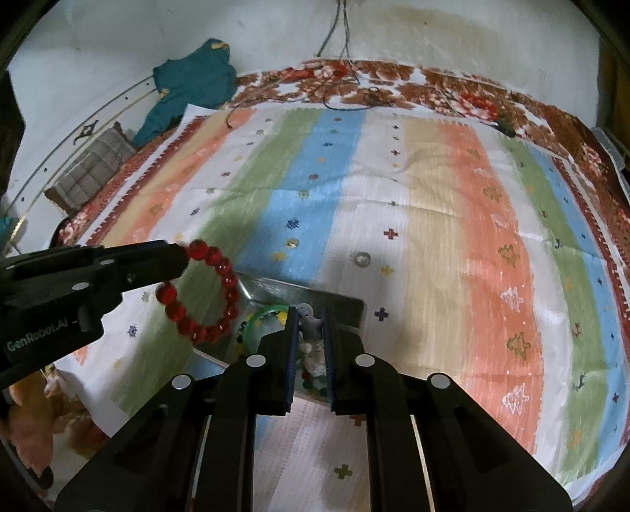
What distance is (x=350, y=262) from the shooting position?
1.006 ft

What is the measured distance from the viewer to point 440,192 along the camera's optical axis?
35.6 centimetres

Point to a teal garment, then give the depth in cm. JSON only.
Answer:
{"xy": [193, 87], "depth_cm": 69.4}

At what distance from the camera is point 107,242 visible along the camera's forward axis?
1.309 feet

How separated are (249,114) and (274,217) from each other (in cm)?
49.2

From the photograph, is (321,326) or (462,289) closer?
(321,326)

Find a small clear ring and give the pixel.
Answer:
(361, 259)

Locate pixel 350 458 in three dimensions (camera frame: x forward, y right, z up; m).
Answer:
(0.166, 0.033, -0.185)

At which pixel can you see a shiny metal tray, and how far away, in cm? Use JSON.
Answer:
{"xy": [347, 311], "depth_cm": 20.9}

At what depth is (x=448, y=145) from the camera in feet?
1.455

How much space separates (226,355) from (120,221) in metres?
0.457

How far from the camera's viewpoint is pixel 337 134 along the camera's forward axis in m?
0.502

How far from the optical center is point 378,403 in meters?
0.059

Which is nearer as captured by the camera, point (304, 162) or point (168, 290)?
point (168, 290)

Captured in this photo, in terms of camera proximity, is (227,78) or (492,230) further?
(227,78)

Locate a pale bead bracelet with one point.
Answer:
(314,361)

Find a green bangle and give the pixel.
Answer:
(268,311)

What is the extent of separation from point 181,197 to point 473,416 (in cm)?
53.3

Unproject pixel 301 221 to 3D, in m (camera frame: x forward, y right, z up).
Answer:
(0.357, -0.020, 0.053)

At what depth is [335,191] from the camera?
0.383m

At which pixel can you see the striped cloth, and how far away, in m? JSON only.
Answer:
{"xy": [433, 236], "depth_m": 0.310}

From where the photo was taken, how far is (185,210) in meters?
0.407

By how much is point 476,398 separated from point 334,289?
21.6cm
